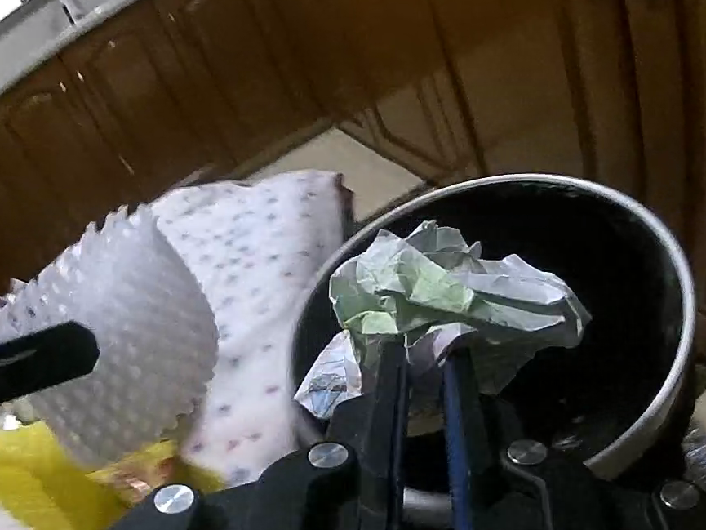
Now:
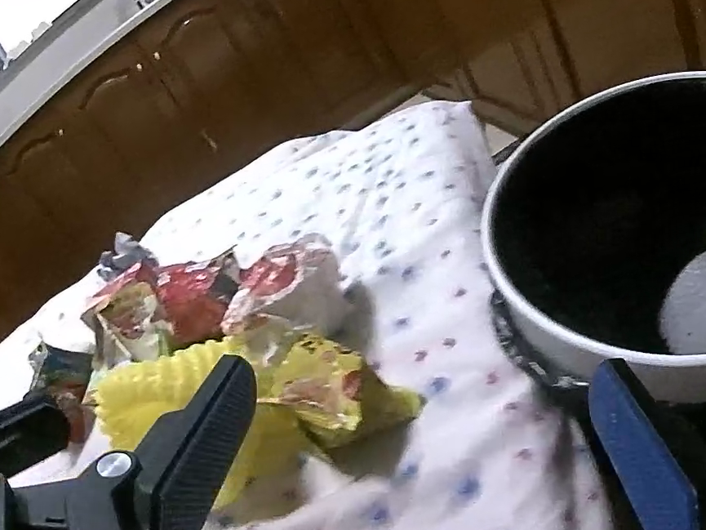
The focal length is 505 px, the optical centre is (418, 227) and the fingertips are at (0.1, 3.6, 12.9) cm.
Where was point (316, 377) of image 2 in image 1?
[140, 460]
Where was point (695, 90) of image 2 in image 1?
[529, 194]
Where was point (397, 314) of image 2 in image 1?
[221, 400]
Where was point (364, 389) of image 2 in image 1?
[175, 473]
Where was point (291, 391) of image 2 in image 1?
[119, 468]
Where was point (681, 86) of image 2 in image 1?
[516, 189]
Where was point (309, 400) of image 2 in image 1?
[130, 478]
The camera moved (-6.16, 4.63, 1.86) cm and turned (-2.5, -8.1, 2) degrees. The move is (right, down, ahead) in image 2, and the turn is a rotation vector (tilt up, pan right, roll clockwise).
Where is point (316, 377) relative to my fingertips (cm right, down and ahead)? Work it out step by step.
Match in image 1: (140, 460)
Lens distortion: too large to triangulate
Estimated depth ~ 20.6 cm
Right of the camera ~ -4.4 cm
Down from the camera ~ 6.4 cm
Offset = (right, down, depth) - fingertips = (-4.4, 6.4, 20.6) - (0.1, 3.6, 12.9) = (-4.5, 2.8, 7.7) cm
If I closed now, would that point be between the fingertips? no
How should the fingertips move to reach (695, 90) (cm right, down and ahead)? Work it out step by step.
Match in image 1: (529, 194)
Lens distortion: too large to triangulate
Estimated depth ~ 26.5 cm
Right of the camera ~ 16.9 cm
Down from the camera ~ -8.3 cm
Offset = (right, down, depth) - fingertips = (16.9, -8.3, 26.5) - (0.1, 3.6, 12.9) = (16.8, -11.9, 13.6) cm
If I closed now, would that point be between the fingertips? no
